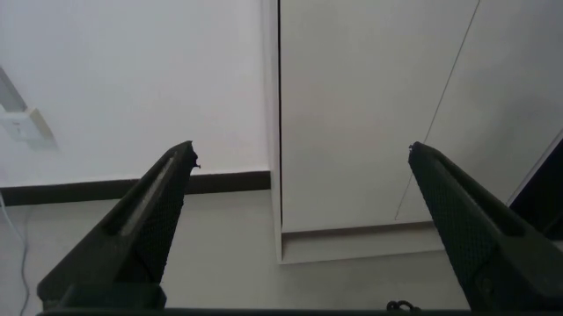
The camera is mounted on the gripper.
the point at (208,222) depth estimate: 76 centimeters.
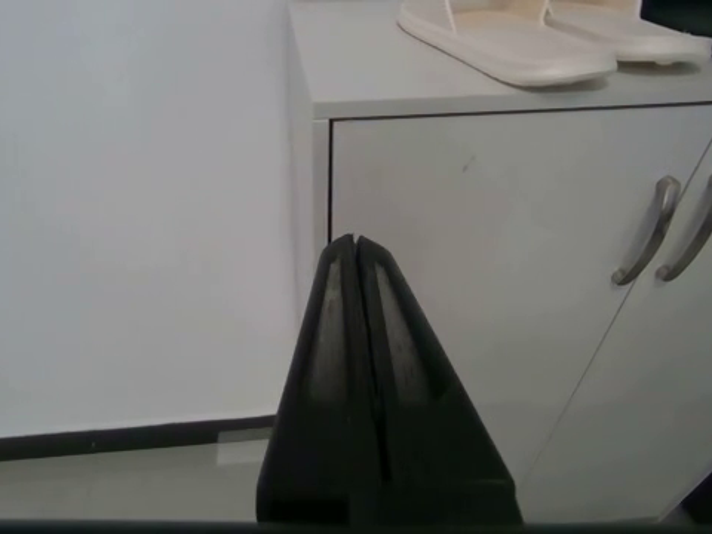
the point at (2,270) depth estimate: 58 centimeters.
